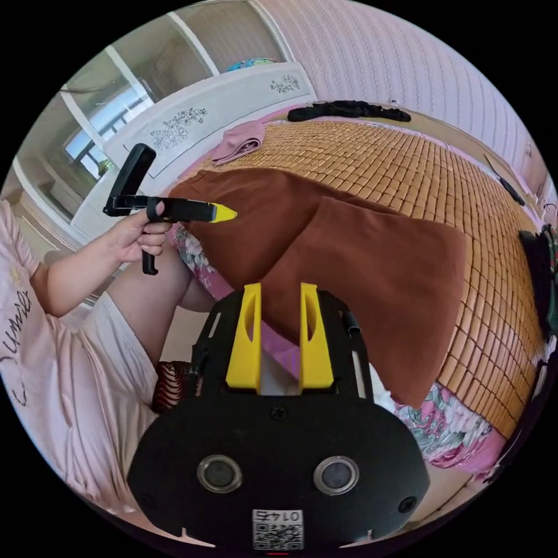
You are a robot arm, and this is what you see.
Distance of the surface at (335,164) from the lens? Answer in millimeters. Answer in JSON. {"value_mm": 361}
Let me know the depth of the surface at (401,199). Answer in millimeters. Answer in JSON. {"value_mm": 257}
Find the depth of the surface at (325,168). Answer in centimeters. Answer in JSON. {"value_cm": 36}
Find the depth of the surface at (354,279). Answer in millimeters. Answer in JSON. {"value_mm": 198}
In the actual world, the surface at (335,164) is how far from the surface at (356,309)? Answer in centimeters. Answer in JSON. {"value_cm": 41}
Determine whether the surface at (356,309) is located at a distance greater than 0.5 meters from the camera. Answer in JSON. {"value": false}
